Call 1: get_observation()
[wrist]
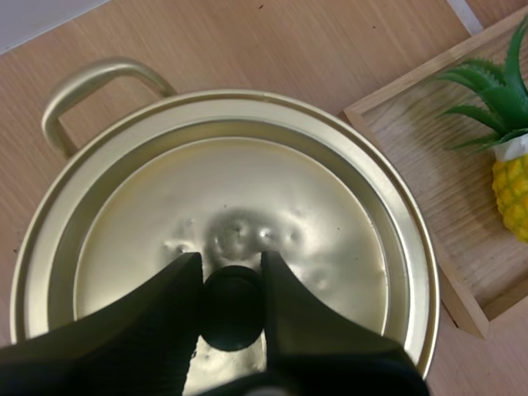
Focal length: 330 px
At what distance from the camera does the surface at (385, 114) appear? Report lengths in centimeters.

about 21.3 centimeters

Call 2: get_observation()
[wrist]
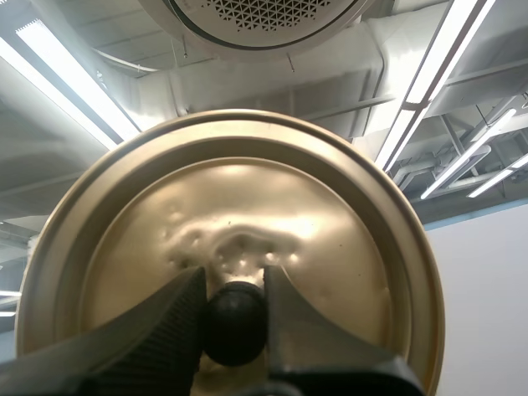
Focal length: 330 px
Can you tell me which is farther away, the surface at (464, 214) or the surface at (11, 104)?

the surface at (464, 214)

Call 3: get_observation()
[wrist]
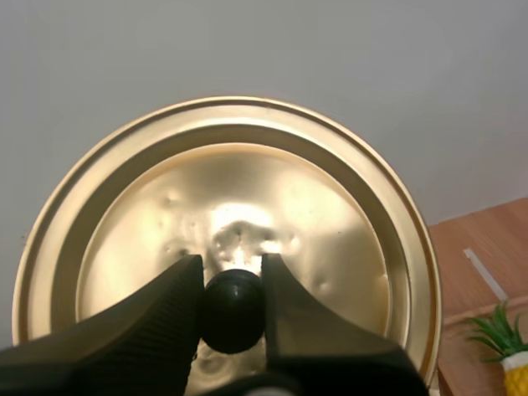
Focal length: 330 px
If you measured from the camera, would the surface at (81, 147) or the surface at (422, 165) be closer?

the surface at (81, 147)

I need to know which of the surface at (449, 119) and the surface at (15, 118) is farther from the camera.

the surface at (449, 119)

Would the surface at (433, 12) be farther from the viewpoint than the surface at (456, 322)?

no

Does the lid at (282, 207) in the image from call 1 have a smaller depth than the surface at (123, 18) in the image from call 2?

yes

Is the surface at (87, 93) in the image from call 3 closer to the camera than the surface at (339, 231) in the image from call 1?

no

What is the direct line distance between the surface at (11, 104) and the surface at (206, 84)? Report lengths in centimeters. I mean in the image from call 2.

about 109.2 centimeters

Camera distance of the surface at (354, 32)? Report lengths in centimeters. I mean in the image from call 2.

about 199.8 centimeters

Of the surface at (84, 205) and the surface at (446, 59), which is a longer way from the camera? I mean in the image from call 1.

the surface at (446, 59)

